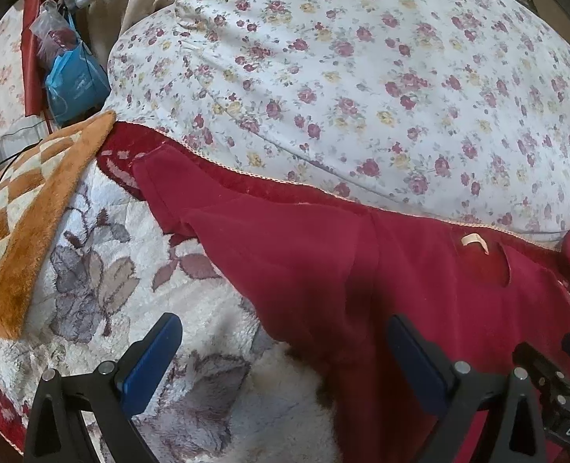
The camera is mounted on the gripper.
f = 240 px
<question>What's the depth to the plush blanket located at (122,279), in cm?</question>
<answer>The camera is 21.7 cm from the plush blanket located at (122,279).</answer>
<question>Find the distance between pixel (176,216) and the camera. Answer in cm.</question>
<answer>Approximately 29.3 cm.</answer>
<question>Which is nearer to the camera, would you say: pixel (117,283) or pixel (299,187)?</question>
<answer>The nearer one is pixel (117,283).</answer>
